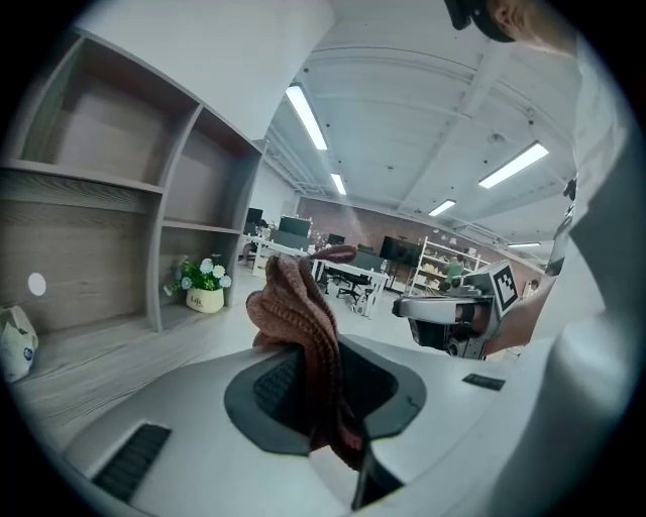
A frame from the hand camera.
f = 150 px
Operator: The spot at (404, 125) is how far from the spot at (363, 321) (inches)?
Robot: 119.4 in.
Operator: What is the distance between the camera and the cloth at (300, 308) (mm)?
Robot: 88 mm.
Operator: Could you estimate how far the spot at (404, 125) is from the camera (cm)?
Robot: 164.6 cm.
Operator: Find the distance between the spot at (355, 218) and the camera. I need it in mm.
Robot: 4652 mm.
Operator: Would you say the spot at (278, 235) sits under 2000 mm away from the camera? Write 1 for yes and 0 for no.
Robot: 0
